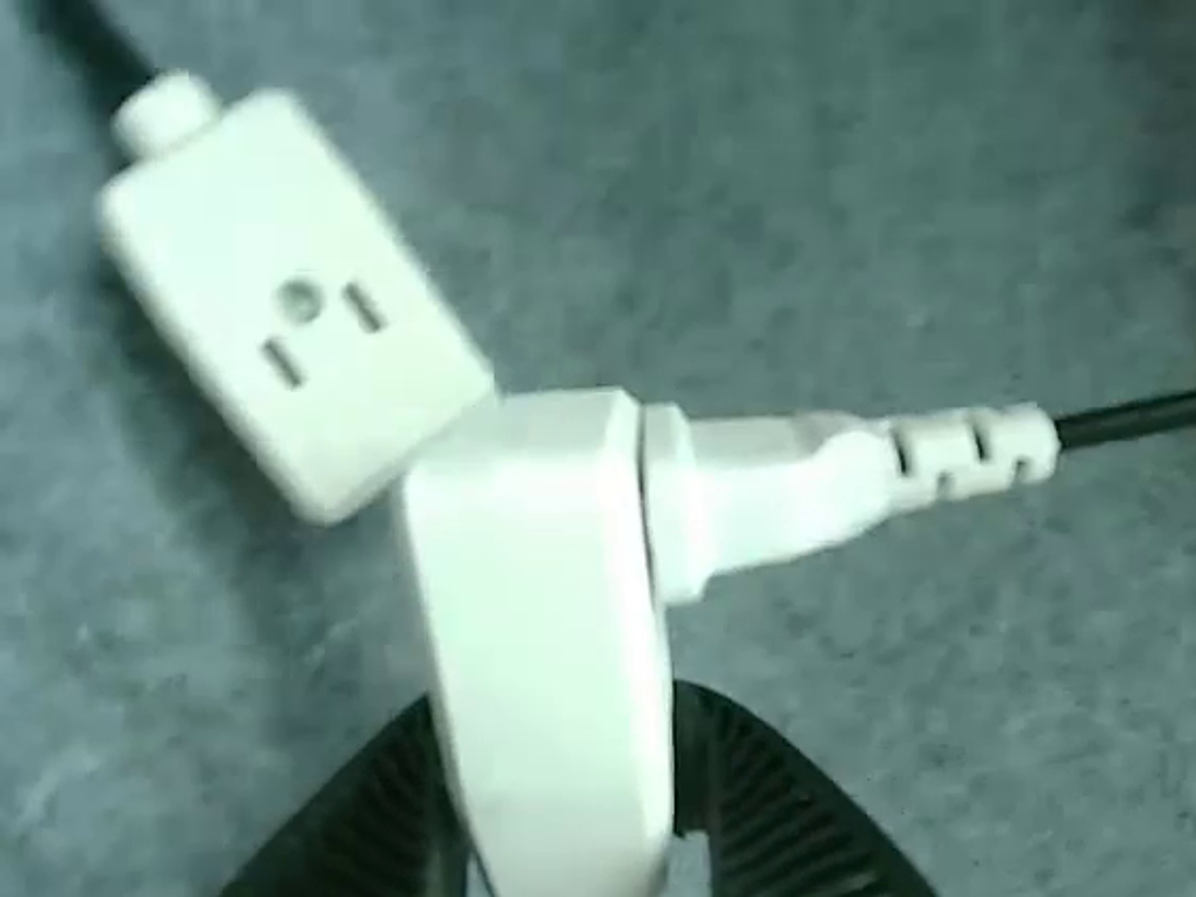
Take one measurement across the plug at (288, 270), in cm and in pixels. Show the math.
Real size ~ 3.2 cm
Endpoints: (176, 352), (377, 206)
Size in the image = sqrt((377 - 176)**2 + (352 - 206)**2) = 248 px
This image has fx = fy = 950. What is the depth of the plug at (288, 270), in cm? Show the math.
Depth = focal length * real size / size in the image = 950 * 3.2 / 248 = 12.3 cm
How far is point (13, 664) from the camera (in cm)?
14.0
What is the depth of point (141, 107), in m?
0.121
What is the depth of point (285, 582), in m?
0.150
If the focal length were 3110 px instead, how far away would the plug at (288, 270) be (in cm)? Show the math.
Depth = focal length * real size / size in the image = 3110 * 3.2 / 248 = 40.1 cm
